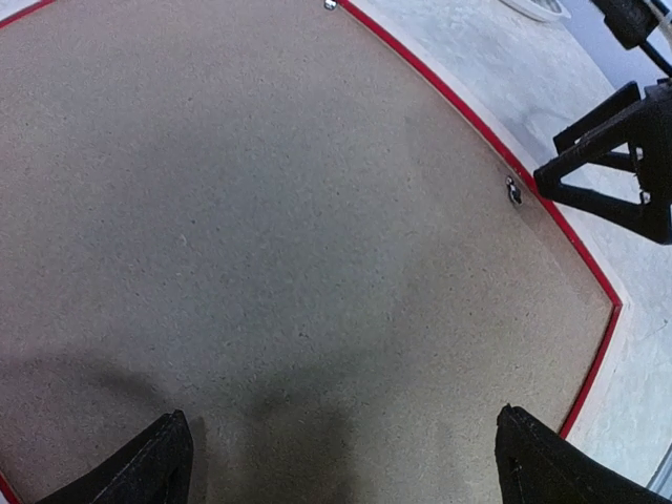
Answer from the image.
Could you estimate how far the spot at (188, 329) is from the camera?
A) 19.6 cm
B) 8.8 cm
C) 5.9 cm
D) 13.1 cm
D
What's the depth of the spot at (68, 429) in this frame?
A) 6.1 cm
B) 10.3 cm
B
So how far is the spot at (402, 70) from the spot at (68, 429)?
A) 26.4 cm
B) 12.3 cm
A
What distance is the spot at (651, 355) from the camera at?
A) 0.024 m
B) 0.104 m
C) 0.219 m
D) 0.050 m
C
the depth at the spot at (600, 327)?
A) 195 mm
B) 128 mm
A
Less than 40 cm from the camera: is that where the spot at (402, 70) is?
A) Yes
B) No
A
